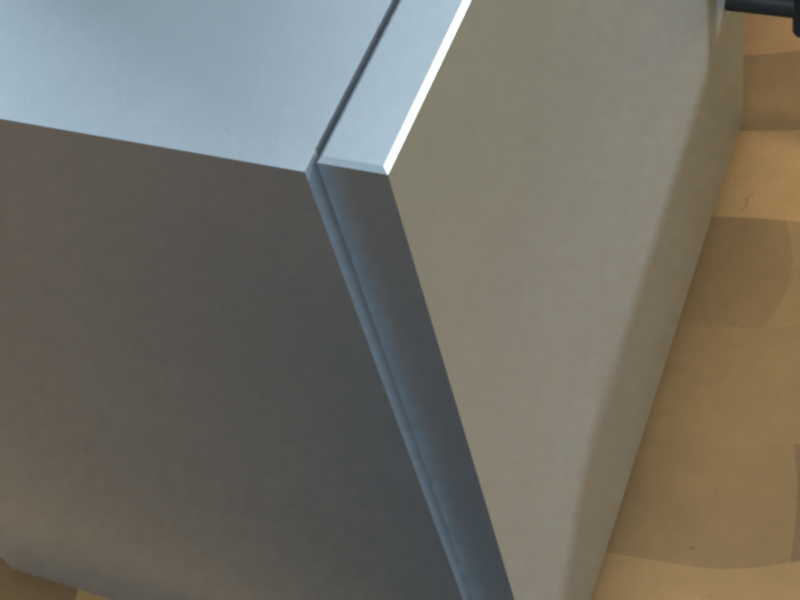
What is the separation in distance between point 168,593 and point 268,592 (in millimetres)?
61

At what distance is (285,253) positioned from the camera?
10.81 inches

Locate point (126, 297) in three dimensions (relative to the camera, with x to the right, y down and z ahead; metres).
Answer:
(-0.062, -0.001, 0.316)

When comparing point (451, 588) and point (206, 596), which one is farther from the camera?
point (206, 596)

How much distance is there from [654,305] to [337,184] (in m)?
0.272

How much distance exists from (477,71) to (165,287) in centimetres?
8.4

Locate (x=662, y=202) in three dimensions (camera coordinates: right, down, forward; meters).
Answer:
(0.091, -0.034, 0.483)

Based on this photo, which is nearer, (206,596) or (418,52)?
(418,52)

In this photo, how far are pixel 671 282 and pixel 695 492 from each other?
7.9 centimetres

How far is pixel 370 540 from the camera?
0.386m

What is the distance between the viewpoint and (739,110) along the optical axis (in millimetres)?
603

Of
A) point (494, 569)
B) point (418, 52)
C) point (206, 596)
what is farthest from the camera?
point (206, 596)

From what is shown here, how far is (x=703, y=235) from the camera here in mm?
577

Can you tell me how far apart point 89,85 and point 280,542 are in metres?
0.183

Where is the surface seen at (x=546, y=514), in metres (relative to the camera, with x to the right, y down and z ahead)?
(0.043, 0.063, 0.410)

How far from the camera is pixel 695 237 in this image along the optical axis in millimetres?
560

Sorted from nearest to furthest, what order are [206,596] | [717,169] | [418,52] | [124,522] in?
1. [418,52]
2. [124,522]
3. [206,596]
4. [717,169]

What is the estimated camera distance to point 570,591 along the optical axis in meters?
0.464

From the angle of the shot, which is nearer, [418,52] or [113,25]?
[418,52]

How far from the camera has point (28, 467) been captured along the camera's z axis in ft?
1.453

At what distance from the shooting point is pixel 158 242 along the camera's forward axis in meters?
0.290

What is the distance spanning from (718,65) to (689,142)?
0.044 m

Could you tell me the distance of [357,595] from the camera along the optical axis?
428 millimetres
